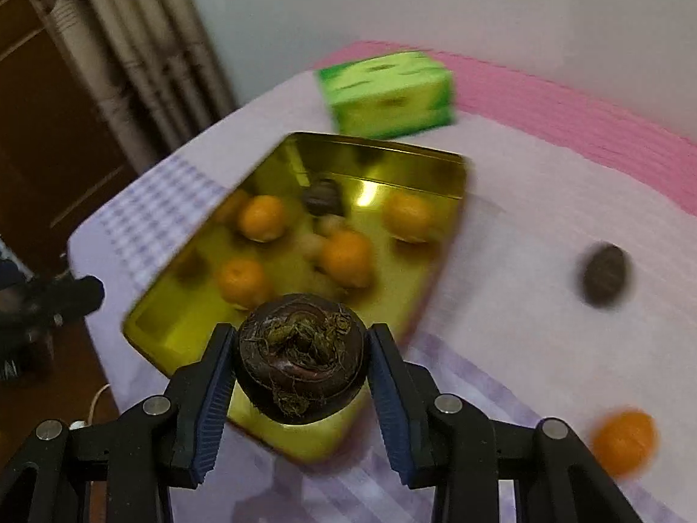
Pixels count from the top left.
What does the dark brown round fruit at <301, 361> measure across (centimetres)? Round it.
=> The dark brown round fruit at <301, 361> has a width of 4 centimetres.
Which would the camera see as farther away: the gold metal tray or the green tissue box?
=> When the gold metal tray and the green tissue box are compared by camera distance, the farther is the green tissue box.
